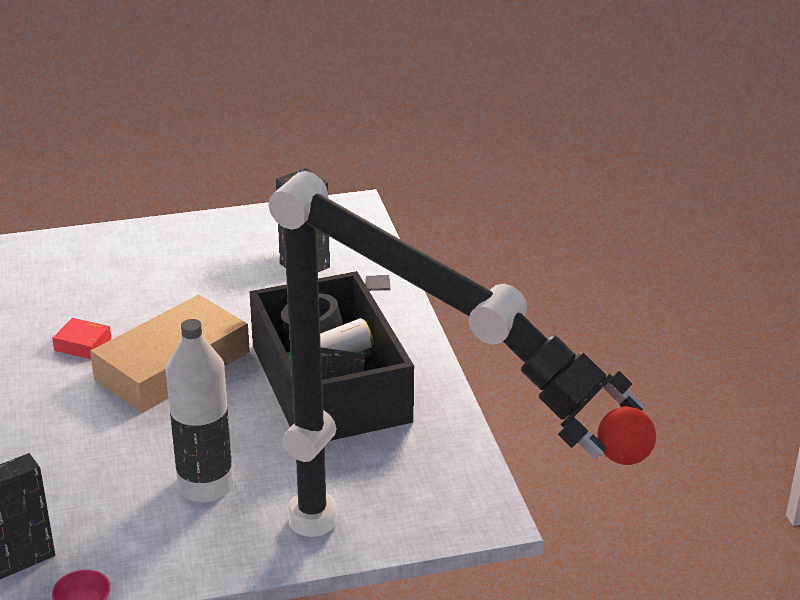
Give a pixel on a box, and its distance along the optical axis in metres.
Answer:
[153, 345], 2.557 metres

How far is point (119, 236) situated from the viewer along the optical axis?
297.3 cm

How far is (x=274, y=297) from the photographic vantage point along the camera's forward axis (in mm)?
2608

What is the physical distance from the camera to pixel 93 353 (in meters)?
2.538

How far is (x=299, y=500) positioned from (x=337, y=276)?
0.526 m

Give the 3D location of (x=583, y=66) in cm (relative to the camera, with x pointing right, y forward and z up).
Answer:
(68.2, 548.3, 86.8)

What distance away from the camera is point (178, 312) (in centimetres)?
264.0

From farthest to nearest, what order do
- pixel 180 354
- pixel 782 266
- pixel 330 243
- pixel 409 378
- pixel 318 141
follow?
pixel 318 141 > pixel 782 266 > pixel 330 243 > pixel 409 378 > pixel 180 354

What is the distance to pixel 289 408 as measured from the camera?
8.035 ft

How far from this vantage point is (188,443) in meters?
2.254

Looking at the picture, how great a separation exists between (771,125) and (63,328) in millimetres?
3158

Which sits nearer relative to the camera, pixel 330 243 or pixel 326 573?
pixel 326 573

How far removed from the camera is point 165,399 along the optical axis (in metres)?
2.532

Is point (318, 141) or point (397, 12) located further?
point (397, 12)

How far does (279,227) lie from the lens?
9.313 feet

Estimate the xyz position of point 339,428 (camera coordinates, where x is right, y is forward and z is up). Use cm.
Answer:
(-10.0, 243.8, -21.2)

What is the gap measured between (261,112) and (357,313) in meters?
2.623

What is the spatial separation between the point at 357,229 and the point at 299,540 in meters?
0.568
